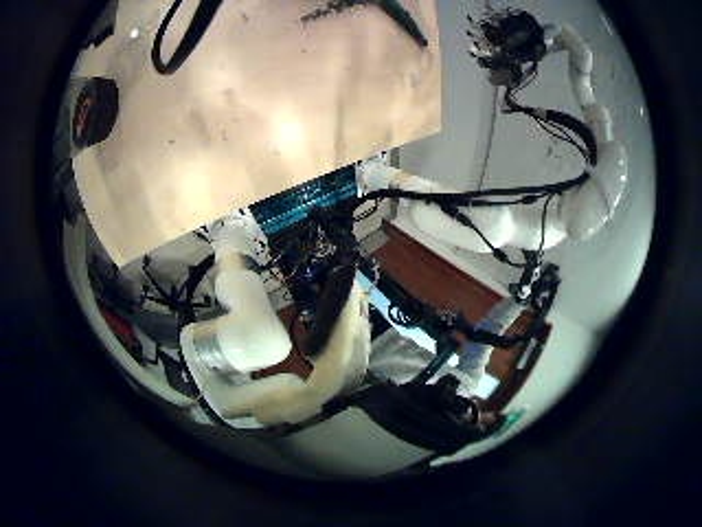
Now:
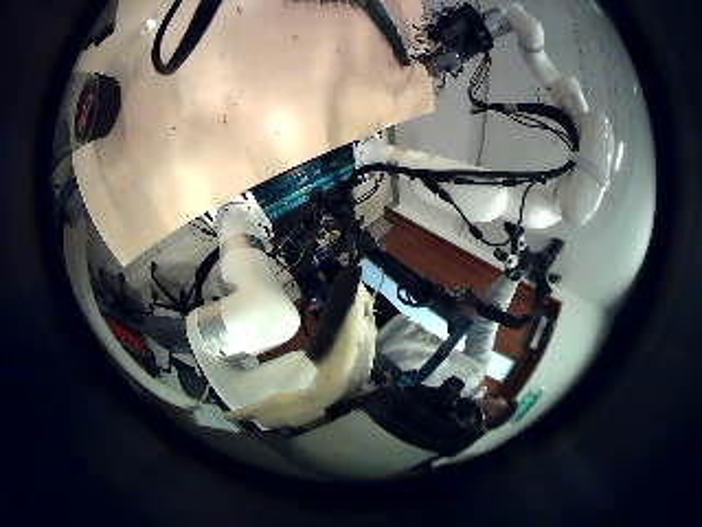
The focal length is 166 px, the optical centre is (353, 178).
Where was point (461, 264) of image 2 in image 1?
[456, 283]
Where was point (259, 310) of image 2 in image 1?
[253, 335]
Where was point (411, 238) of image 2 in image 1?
[407, 253]
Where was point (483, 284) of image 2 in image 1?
[479, 306]
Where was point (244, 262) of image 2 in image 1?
[239, 284]
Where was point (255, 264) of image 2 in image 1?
[250, 287]
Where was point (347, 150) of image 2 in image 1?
[350, 169]
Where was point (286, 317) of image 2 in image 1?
[278, 342]
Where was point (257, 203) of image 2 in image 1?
[255, 218]
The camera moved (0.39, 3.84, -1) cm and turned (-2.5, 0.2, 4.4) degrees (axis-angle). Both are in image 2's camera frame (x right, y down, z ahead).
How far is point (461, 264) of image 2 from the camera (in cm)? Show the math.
Same point in image 1: (456, 283)
Lens distortion: too large to triangulate
Depth ≈ 120.4 cm
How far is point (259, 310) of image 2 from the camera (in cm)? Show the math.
Same point in image 1: (253, 335)
Lens distortion: too large to triangulate
Depth ≈ 15.5 cm
